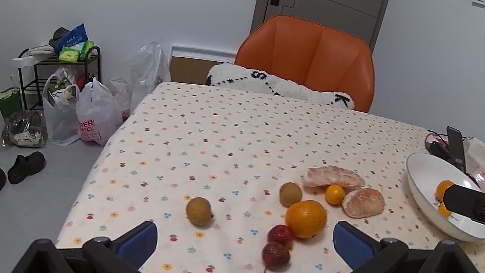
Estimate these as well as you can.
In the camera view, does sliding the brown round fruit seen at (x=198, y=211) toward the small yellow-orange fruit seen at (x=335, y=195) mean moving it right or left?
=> right
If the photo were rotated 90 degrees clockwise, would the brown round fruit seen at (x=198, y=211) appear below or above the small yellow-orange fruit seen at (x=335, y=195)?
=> above
